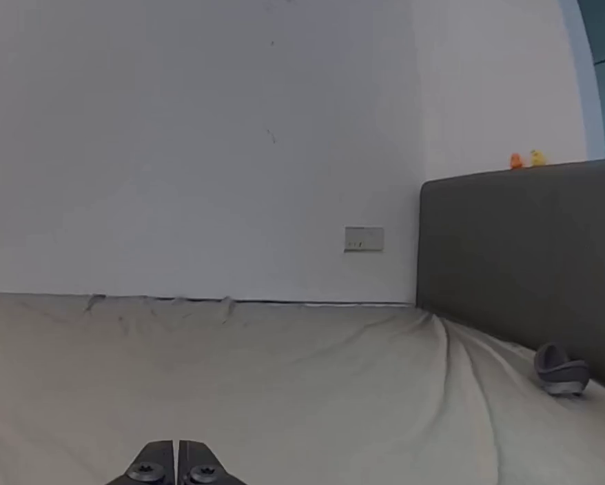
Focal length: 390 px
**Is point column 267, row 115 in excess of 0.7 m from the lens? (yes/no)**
yes

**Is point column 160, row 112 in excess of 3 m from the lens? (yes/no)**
no

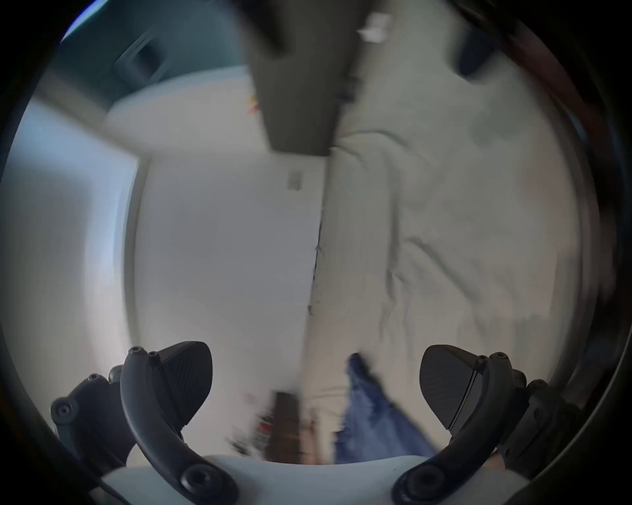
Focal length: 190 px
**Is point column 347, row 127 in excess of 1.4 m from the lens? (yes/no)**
no

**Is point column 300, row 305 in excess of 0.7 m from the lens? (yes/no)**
yes

